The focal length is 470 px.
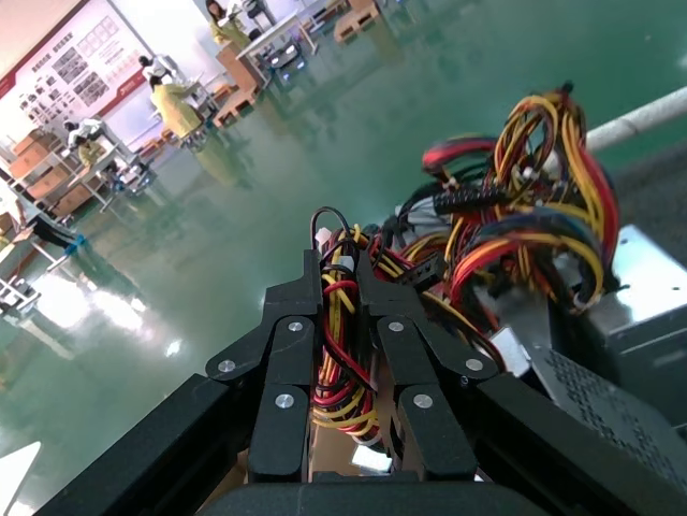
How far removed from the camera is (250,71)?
739.9 centimetres

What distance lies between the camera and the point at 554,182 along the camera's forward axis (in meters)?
0.339

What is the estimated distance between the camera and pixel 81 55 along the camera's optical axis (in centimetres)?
745.0

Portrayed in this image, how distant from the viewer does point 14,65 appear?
7.290 m

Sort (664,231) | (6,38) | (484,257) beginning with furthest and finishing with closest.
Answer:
(6,38)
(664,231)
(484,257)

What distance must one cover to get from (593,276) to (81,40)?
9.101m

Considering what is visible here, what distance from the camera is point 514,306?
1.180 feet

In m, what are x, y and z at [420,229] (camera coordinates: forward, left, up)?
(0.484, -0.076, 0.029)

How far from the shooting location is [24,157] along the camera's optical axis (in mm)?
7762

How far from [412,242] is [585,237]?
0.175 metres

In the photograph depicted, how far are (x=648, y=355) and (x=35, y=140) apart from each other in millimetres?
9506

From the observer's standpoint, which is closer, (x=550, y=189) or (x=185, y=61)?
(x=550, y=189)

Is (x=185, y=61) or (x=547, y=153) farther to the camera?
(x=185, y=61)

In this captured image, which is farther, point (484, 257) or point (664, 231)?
point (664, 231)

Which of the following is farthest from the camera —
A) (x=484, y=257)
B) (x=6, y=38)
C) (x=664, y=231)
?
(x=6, y=38)

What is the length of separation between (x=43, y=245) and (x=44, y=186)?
136.3 cm

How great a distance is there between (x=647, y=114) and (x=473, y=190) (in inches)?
13.78

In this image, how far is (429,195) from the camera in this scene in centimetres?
48.9

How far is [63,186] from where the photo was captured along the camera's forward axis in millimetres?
8005

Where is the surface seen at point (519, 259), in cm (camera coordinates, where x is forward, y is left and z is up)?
(35.6, -12.8, -0.1)

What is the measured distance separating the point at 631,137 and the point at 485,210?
1.116ft

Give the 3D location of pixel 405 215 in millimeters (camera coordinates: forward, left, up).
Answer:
(502, -64, 45)

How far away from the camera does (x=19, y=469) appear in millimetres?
1380
